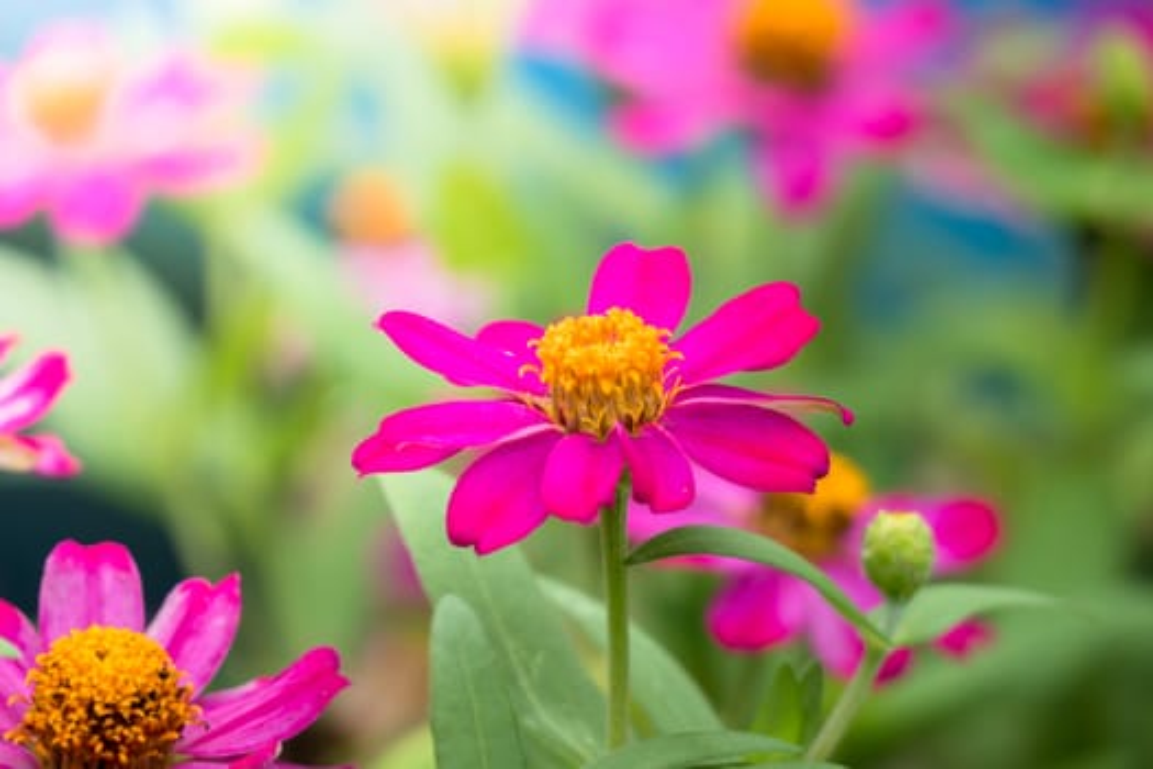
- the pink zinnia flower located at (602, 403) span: 53 millimeters.
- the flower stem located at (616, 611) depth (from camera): 338 millimeters.
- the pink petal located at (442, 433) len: 21 millimeters.
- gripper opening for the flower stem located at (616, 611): 2 millimeters.
